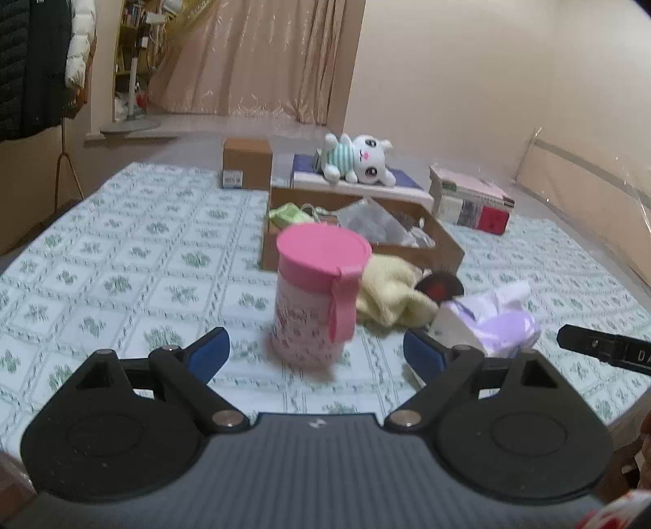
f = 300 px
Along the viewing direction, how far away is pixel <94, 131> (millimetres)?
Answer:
Estimated at 1296 mm.
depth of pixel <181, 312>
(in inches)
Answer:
Estimated at 13.6 in.
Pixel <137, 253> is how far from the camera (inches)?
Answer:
Looks like 16.9 in.
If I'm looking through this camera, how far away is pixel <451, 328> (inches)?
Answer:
That's 13.0 in.
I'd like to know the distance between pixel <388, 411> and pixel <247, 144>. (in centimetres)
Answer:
It's about 68.5 cm.
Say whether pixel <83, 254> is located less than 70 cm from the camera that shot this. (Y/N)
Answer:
Y
